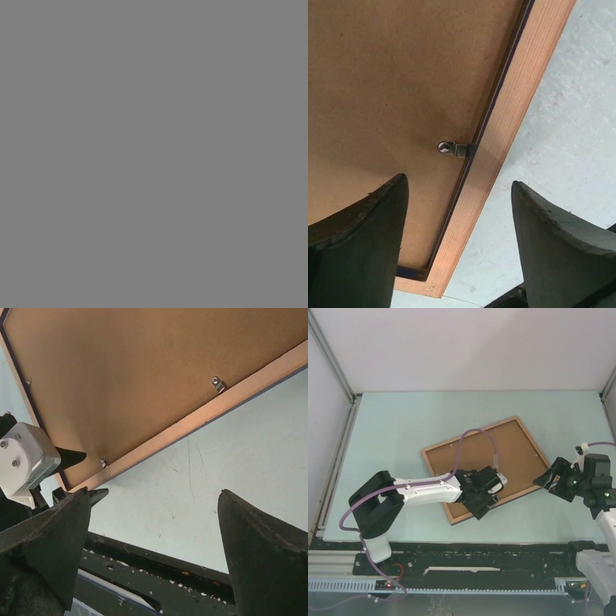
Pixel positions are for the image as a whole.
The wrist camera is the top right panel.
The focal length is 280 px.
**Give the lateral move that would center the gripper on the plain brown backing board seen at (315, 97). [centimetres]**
6.9 to the left

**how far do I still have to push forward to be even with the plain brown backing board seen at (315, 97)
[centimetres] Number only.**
2.6

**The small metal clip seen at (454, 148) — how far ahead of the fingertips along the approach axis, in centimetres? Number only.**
1.4

